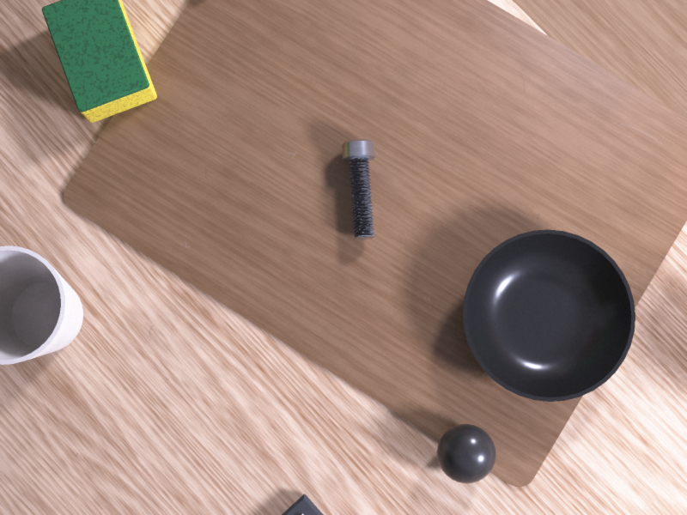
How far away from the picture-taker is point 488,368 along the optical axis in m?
0.790

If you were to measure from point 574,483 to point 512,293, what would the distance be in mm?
149

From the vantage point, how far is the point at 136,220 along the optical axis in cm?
83.8

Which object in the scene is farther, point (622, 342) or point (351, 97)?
point (351, 97)

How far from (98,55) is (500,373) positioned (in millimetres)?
382

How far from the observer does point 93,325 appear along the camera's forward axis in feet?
2.725

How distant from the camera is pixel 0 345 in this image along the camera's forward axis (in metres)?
0.779

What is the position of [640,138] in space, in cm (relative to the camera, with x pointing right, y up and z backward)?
(23.0, 9.2, -84.3)

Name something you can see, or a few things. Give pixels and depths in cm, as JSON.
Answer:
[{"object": "ball", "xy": [466, 453], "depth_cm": 77.1}, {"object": "sponge", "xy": [99, 56], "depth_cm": 81.6}]

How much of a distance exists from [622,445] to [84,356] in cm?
41.1

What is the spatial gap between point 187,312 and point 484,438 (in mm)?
242

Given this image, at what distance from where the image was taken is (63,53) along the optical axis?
81.6cm

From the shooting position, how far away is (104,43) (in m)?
0.817

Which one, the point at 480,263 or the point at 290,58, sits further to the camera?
the point at 290,58

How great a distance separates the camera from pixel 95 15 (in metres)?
0.820

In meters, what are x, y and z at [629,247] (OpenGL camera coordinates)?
(0.219, 0.008, -0.832)

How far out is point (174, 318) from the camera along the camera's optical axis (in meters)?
0.831
